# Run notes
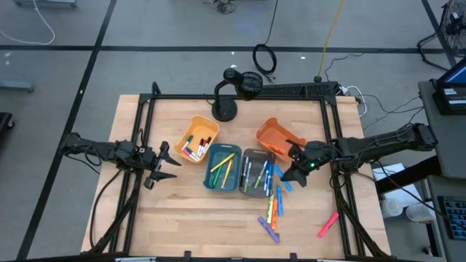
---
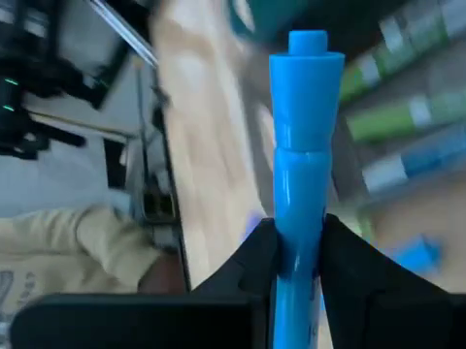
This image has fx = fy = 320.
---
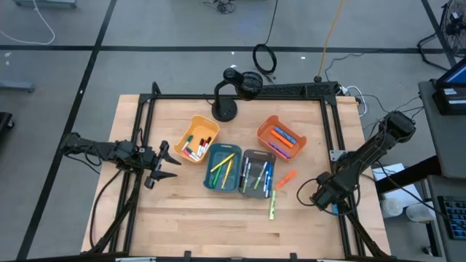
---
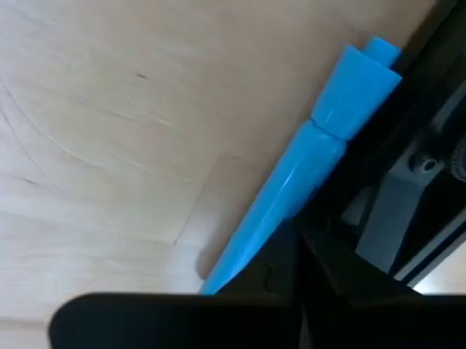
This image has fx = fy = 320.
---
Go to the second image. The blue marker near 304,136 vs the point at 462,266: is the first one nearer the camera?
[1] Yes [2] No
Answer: 1
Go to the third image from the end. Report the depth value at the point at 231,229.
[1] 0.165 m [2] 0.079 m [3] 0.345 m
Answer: 3
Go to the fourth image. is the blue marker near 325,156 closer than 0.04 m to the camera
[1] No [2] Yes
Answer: 1
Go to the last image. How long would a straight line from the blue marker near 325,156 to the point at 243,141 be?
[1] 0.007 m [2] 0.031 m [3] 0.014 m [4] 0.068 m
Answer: 2
